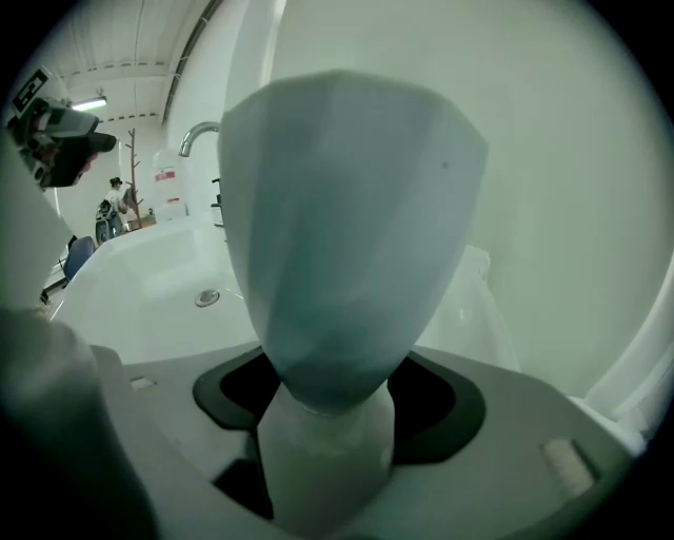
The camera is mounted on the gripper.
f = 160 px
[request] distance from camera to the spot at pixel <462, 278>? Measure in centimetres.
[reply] 21.3 centimetres, roughly.
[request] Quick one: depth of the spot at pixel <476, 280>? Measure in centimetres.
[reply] The spot at pixel <476, 280> sits about 20.6 centimetres away.
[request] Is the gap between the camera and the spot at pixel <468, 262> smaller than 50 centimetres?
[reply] Yes
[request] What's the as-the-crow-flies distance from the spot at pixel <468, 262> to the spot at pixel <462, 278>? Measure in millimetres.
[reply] approx 30 millimetres
